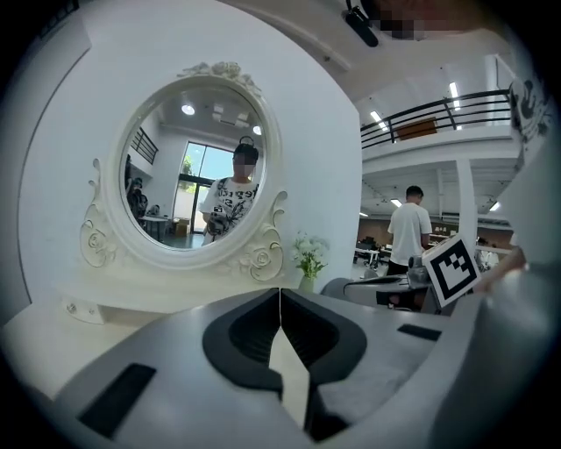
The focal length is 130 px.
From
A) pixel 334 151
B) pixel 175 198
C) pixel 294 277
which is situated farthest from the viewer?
pixel 334 151

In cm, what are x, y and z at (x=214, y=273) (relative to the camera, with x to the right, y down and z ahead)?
(-19.5, 14.5, 35.4)

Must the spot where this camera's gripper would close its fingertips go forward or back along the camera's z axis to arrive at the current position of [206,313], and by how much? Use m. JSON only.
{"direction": "back", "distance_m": 0.047}

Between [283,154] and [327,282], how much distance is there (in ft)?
2.175

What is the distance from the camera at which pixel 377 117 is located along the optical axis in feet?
10.031

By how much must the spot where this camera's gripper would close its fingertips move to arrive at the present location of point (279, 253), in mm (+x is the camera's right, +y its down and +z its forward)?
(-13, 45, 333)

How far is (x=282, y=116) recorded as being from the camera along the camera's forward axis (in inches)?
17.47

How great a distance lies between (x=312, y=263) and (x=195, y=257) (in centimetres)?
32.9

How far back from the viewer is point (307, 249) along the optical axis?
15.73 inches

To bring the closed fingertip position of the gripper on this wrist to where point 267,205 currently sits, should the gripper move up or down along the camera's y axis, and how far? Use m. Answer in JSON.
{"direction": "up", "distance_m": 0.110}

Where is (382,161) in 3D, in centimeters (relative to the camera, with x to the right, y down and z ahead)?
(216.5, -132.2, 225.5)

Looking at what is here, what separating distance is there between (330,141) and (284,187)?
1.337 feet

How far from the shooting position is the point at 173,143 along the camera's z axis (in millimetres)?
306

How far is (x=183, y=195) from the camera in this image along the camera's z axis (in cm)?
33.9

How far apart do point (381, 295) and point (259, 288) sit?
14.25 inches

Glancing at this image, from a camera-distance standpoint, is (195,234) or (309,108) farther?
(309,108)

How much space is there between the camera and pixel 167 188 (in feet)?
1.037

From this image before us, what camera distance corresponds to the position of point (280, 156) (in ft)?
1.358

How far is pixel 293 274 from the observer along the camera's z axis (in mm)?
482

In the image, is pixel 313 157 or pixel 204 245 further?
pixel 313 157

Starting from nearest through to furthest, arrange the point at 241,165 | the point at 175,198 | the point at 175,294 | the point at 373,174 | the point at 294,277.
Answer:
1. the point at 175,294
2. the point at 175,198
3. the point at 241,165
4. the point at 294,277
5. the point at 373,174

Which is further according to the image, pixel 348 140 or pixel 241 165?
pixel 348 140

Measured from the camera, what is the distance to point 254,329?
0.072 m

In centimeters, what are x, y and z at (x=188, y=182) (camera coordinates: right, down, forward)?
(-27.8, -12.4, 34.3)

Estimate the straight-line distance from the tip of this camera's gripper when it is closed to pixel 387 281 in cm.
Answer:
17.6

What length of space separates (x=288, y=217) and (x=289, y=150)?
0.262 metres

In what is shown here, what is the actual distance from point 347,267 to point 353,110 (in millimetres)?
1160
